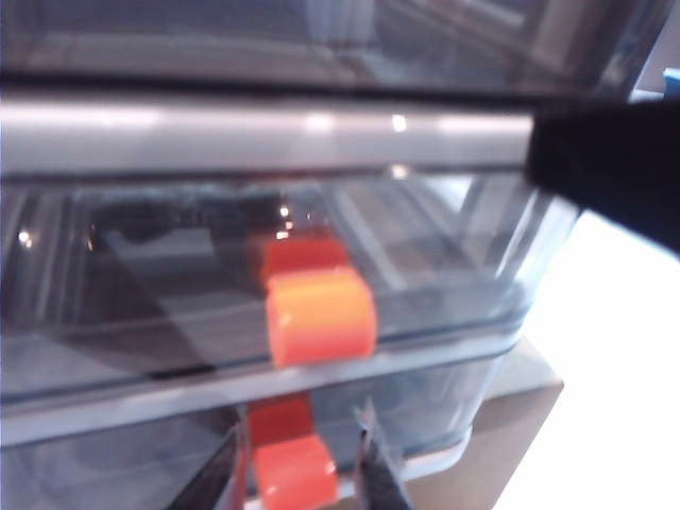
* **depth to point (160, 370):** 9.2 centimetres
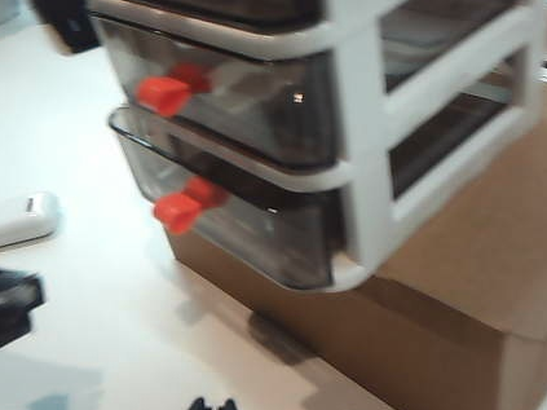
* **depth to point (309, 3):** 16.7 centimetres
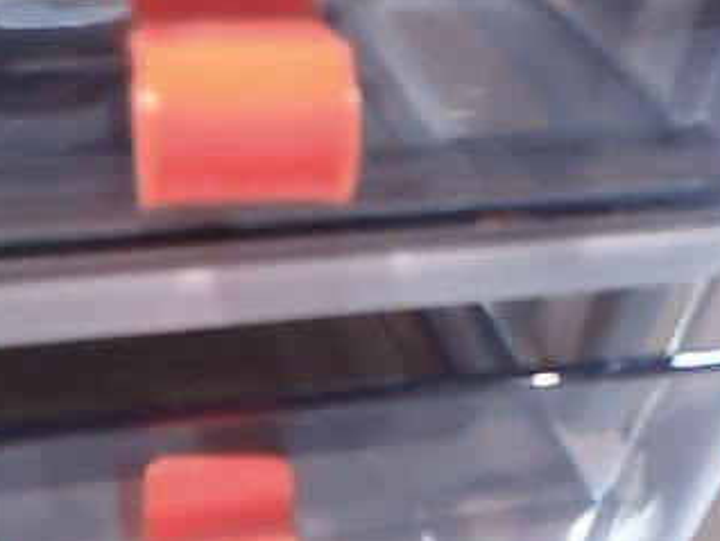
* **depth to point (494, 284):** 11.0 centimetres
